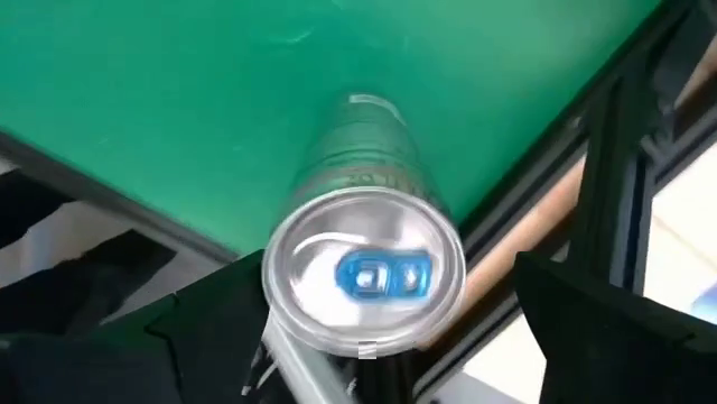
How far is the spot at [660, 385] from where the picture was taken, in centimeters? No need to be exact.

6 cm.

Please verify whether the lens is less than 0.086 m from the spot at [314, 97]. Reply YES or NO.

NO.

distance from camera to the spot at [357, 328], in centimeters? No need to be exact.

9 cm.

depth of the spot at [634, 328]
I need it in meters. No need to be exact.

0.06 m.

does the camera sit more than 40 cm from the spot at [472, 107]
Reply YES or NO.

NO.

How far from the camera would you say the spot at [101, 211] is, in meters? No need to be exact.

0.23 m.

